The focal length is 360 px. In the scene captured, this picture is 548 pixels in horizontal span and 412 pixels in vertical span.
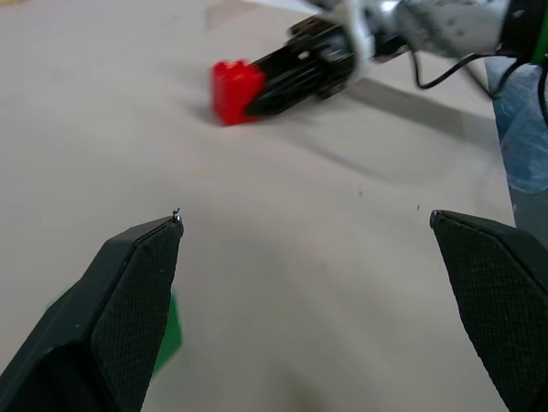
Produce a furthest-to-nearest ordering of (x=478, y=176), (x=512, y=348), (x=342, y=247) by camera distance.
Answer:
(x=478, y=176) > (x=342, y=247) > (x=512, y=348)

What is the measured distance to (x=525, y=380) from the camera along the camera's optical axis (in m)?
0.065

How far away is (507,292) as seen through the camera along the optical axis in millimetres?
70

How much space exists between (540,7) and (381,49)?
11.6 cm

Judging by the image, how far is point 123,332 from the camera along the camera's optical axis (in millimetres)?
65

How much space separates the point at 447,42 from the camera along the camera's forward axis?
12.01 inches

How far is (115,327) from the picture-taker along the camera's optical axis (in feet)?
0.205

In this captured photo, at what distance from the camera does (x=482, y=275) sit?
78 millimetres

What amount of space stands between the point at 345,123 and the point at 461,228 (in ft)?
0.843

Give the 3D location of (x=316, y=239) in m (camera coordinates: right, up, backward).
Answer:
(0.026, -0.020, -0.216)

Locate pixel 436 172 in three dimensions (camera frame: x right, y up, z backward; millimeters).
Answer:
(130, 27, -286)

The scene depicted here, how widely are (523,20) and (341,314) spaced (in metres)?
0.272

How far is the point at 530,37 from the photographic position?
28.0cm

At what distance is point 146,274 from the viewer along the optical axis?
7.6 centimetres

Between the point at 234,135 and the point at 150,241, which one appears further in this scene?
the point at 234,135

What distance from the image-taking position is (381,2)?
0.292m

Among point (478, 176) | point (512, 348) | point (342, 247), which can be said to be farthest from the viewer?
point (478, 176)

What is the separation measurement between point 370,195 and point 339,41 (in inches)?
5.09

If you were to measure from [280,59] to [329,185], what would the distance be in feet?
0.406

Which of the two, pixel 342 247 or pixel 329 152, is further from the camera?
pixel 329 152

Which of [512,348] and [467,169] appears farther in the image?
[467,169]

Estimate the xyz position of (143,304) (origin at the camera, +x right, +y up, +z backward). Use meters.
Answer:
(-0.027, -0.020, -0.073)

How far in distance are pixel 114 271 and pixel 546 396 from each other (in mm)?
80
